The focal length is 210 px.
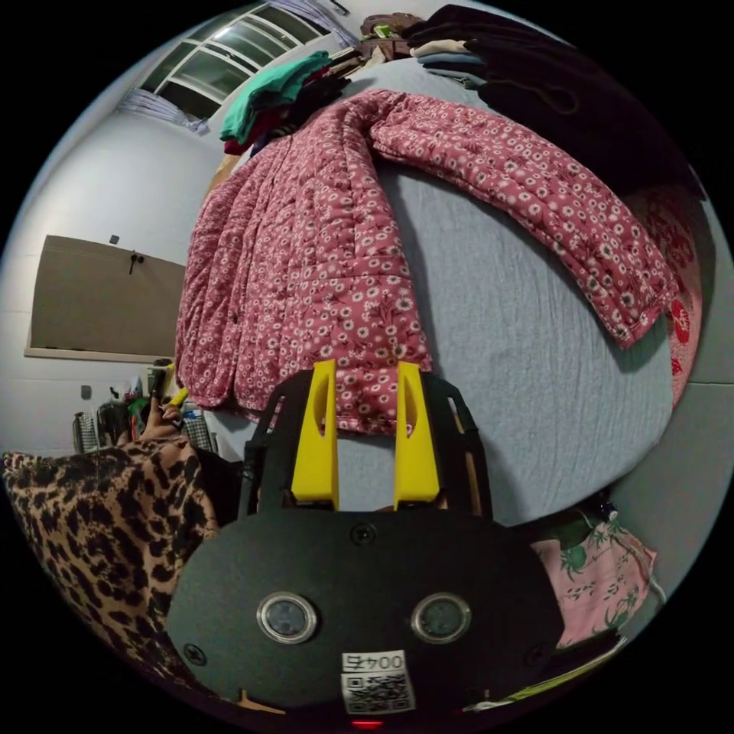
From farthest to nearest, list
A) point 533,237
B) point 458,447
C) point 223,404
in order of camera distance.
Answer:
point 223,404
point 533,237
point 458,447

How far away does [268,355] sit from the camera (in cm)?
23.5

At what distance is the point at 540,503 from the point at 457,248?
0.255m

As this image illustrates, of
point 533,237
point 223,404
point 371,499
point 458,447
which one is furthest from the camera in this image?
point 223,404

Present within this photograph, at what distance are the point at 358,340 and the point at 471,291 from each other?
110mm

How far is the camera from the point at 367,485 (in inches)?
8.29

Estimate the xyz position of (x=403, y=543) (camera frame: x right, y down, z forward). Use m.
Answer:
(0.009, 0.043, 0.043)

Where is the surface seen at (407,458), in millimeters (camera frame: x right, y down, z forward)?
(14, 30, 70)

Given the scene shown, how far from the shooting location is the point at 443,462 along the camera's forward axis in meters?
0.068

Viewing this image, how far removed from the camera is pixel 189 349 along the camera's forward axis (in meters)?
0.290

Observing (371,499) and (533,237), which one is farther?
(371,499)

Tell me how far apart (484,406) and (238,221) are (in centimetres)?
47.3

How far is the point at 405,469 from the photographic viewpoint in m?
0.066

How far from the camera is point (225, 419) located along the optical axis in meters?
0.346

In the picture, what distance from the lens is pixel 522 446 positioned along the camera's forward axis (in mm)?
149

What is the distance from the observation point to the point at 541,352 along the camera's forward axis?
144 mm

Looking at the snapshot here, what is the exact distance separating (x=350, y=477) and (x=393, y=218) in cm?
26.9

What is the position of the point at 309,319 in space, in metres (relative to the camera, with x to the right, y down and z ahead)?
(-0.059, -0.052, 0.202)

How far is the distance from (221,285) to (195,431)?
1434mm

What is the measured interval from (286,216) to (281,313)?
14.3 cm

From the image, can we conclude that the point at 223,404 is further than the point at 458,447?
Yes

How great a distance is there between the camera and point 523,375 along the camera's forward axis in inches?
5.95

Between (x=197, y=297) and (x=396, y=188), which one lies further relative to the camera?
(x=197, y=297)
